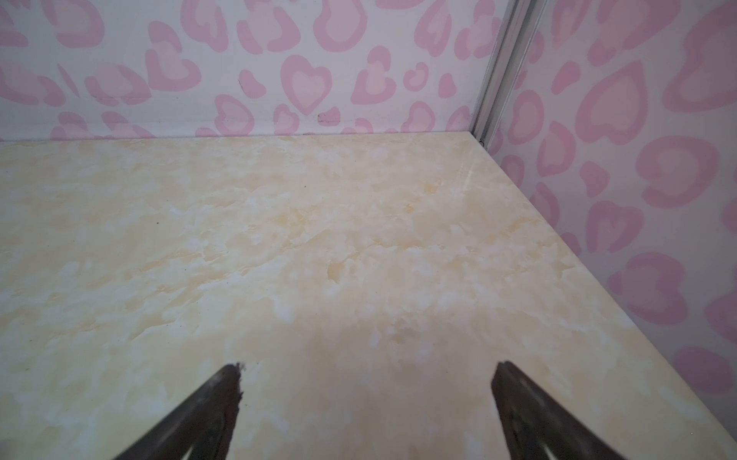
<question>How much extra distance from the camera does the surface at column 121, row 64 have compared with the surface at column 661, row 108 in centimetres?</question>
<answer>10.2 centimeters</answer>
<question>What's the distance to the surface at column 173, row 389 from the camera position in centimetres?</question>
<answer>16.4 centimeters</answer>
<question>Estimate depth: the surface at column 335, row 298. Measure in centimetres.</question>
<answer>21.3 centimeters</answer>
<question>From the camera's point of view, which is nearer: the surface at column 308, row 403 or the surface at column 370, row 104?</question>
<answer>the surface at column 308, row 403</answer>
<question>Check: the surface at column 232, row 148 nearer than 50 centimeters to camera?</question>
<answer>yes</answer>
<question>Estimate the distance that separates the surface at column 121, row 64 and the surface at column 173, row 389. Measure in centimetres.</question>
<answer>39.7 centimeters</answer>
